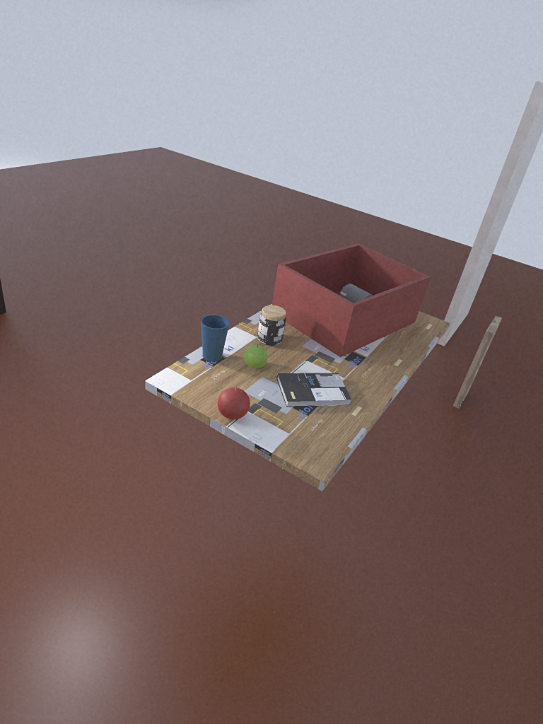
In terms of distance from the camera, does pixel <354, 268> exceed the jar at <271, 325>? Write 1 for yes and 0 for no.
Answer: 1
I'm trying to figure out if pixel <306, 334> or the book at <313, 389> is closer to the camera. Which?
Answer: The nearer one is the book at <313, 389>.
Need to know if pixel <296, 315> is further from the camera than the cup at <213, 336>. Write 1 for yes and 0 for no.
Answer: 1
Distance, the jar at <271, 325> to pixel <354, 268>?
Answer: My estimate is 55 cm.
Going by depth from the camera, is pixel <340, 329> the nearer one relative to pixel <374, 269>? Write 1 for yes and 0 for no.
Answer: 1
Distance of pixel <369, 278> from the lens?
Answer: Around 178 cm.
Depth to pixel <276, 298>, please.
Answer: Looks like 158 cm.
